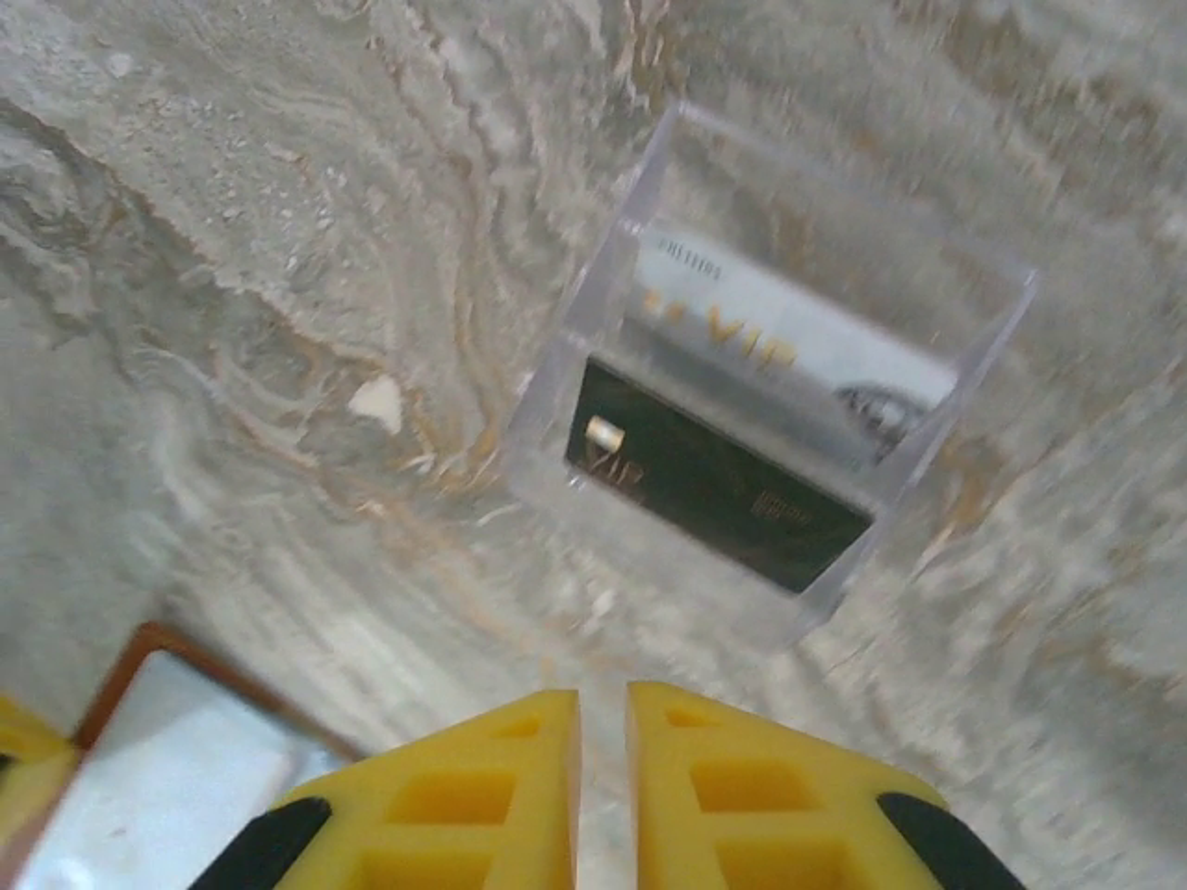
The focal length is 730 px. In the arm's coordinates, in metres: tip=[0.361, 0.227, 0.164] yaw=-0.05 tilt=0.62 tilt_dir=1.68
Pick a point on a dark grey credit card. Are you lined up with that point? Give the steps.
Dark grey credit card: at (748, 508)
Spot straight below the gripper: (653, 627)
Gap right in the image ~ 0.029 m
Gap up in the image ~ 0.035 m
Image right, in the arm's axes = (cos(yaw), sin(yaw)) = (cos(-0.05), sin(-0.05)) = (0.999, -0.050)
Image up, in the arm's axes = (-sin(yaw), cos(yaw)) = (0.050, 0.999)
Move = gap right * image right + gap up * image up = 0.029 * (0.999, -0.050) + 0.035 * (0.050, 0.999) = (0.031, 0.034) m
Goal = tip + move = (0.361, 0.227) + (0.031, 0.034) = (0.392, 0.261) m
Distance to move = sqrt(0.031**2 + 0.034**2) = 0.046 m
Lined up (within 0.02 m)? 0.046 >= 0.02, so no
